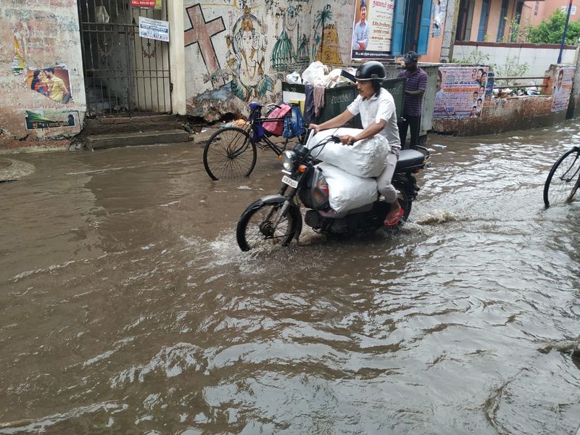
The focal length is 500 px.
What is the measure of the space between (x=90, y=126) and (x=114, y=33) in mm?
2239

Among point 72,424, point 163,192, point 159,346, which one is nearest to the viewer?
point 72,424

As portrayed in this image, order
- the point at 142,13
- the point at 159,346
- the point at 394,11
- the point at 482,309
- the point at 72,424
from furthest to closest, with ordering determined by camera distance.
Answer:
the point at 394,11
the point at 142,13
the point at 482,309
the point at 159,346
the point at 72,424

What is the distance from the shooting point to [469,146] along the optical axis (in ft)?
36.4

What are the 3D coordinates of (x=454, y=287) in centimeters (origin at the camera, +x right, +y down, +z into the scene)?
(150, 64, 456)

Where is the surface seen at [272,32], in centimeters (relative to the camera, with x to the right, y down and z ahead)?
(-40, -435, 1172)

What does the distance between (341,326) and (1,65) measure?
736 cm

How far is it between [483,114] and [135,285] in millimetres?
10963

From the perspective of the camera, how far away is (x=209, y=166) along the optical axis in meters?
7.55

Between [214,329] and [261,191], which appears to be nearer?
[214,329]

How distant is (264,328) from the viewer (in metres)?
3.77

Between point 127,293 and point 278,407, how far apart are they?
1792 mm

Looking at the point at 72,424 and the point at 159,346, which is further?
the point at 159,346

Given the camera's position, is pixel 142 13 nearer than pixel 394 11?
Yes

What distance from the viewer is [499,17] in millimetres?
23859

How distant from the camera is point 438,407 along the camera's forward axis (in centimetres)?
298

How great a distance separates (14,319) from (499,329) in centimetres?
367

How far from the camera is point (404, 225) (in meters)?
5.88

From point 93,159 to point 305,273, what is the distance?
17.0 feet

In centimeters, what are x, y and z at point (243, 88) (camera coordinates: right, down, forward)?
(-108, -299, 1155)

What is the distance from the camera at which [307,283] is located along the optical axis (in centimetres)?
446

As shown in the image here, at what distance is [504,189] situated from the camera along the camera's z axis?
7.76 metres

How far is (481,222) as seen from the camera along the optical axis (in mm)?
6250
